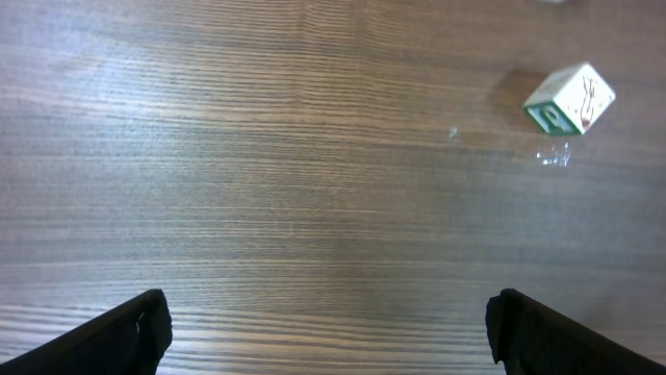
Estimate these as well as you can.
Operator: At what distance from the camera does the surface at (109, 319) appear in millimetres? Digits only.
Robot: 73
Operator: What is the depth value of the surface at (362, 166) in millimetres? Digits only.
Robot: 221
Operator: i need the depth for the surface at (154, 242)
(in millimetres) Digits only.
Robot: 214
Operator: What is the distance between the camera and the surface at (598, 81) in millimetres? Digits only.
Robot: 198
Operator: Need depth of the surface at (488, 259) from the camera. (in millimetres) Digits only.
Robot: 237
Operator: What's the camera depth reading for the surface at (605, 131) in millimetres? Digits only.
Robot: 234
